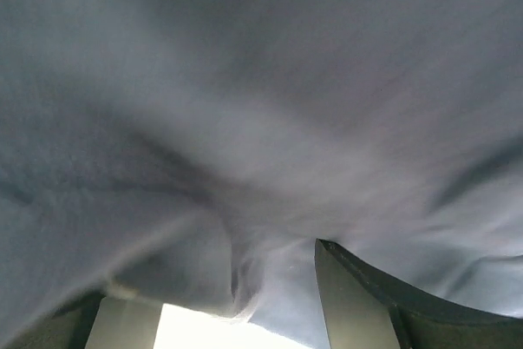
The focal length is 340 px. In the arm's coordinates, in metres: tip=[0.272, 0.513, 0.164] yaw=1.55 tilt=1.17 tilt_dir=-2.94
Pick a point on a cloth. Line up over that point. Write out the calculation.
Cloth: at (190, 134)
Spot straight below the gripper: (242, 244)
Error right in the image ≈ 0.014 m (measured in the arm's xy plane; from this camera angle, the point appears left of the landing spot)
Error up in the image ≈ 0.024 m
Image right, in the arm's axes = (cos(yaw), sin(yaw)) = (cos(1.55), sin(1.55)) = (0.021, 1.000)
Image up, in the arm's axes = (-sin(yaw), cos(yaw)) = (-1.000, 0.021)
Move = error right · image right + error up · image up = 0.014 · (0.021, 1.000) + 0.024 · (-1.000, 0.021) = (-0.024, 0.015) m
Goal = tip + move = (0.272, 0.513) + (-0.024, 0.015) = (0.248, 0.528) m
Length of the move = √((-0.024)² + 0.015²) = 0.028 m
Already lined up (within 0.02 m)? 0.028 ≥ 0.02, so no
